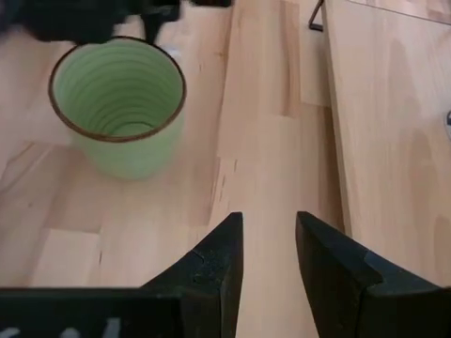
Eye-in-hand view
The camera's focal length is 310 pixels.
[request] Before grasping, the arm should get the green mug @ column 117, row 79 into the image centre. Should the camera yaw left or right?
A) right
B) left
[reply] B
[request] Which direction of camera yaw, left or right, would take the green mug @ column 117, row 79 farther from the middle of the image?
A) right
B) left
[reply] A
